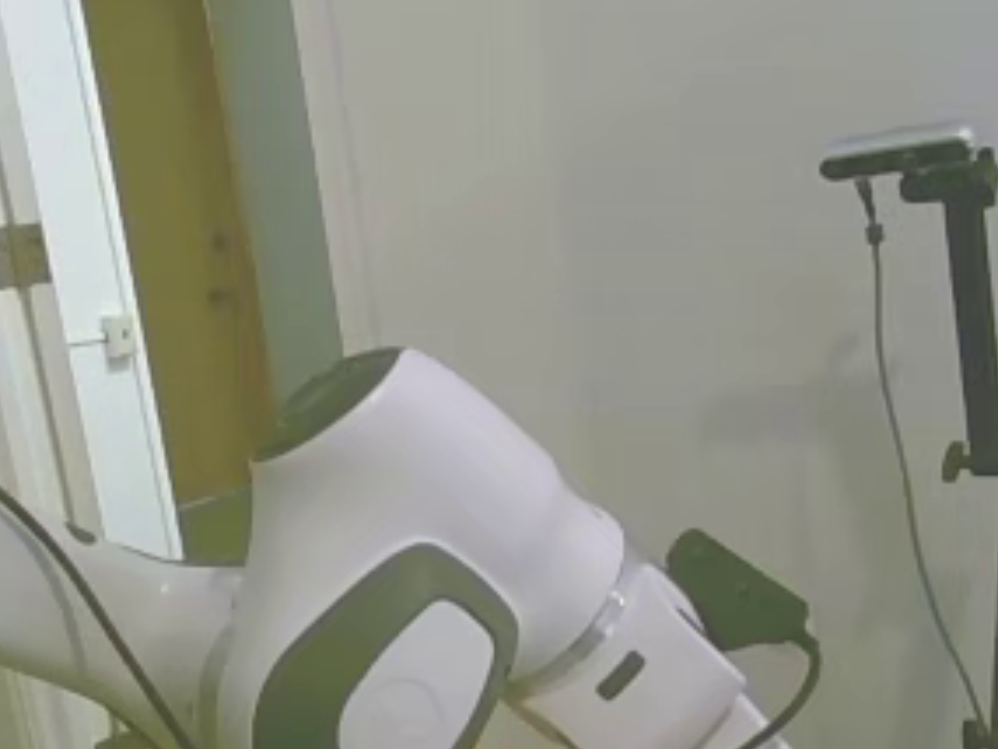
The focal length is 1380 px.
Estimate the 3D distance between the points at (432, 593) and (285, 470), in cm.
6.9
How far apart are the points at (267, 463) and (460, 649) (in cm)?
9.7
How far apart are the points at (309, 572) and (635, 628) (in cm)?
13.2
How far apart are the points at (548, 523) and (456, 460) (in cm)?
4.7
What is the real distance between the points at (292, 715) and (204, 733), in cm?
5.7
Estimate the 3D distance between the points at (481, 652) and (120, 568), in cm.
16.0
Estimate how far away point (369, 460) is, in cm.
48.4
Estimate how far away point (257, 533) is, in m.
0.50
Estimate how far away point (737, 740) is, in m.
0.51
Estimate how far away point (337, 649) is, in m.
0.47
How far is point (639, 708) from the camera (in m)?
0.51
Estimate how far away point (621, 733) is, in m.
0.51
